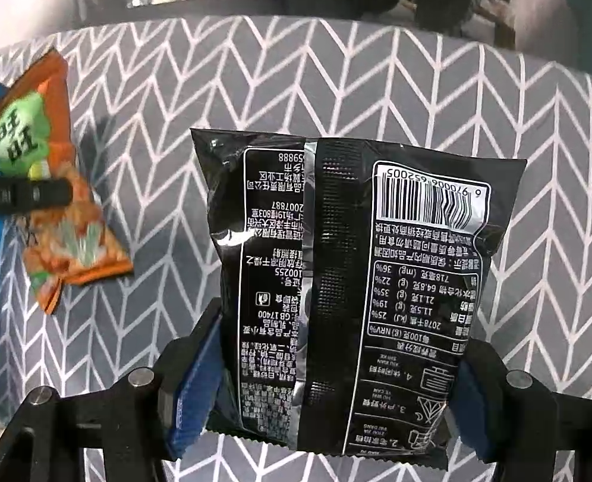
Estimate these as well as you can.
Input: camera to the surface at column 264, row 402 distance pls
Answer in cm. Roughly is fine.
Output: The depth is 10 cm.
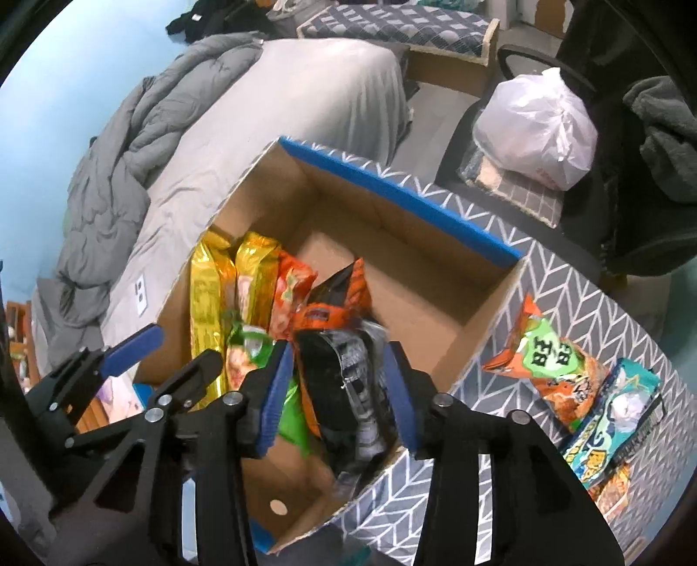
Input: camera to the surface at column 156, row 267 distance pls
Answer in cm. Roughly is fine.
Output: The depth is 76 cm.
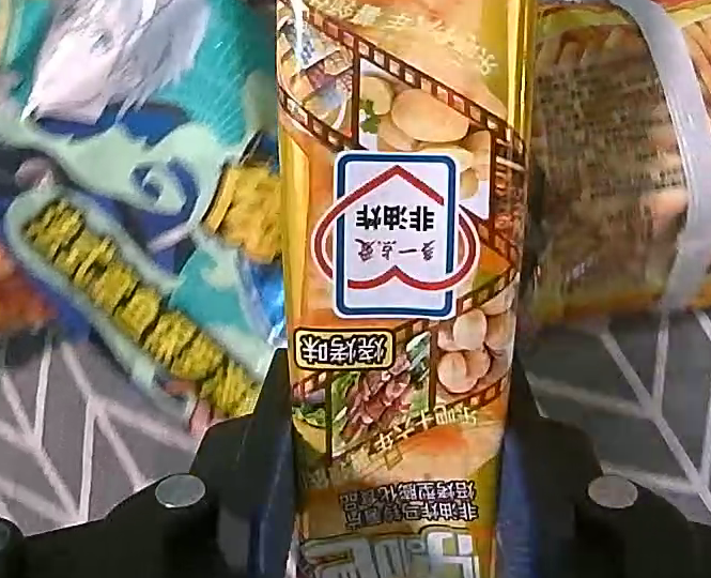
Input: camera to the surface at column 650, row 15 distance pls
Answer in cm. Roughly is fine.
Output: The depth is 14 cm.
